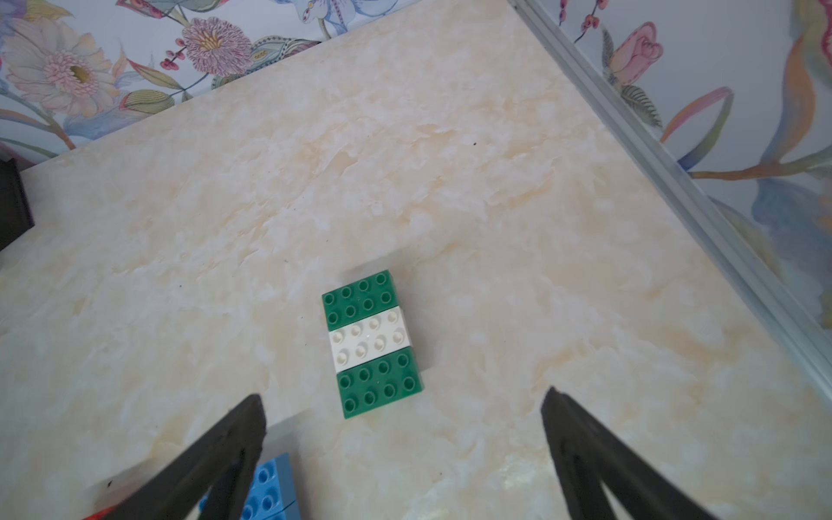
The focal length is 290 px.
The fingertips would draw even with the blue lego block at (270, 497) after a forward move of 52 millimeters.
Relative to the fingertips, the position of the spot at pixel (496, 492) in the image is lower.
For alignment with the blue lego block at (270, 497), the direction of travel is left.
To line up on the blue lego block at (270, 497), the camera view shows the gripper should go down.
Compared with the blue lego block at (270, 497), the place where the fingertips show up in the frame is higher.
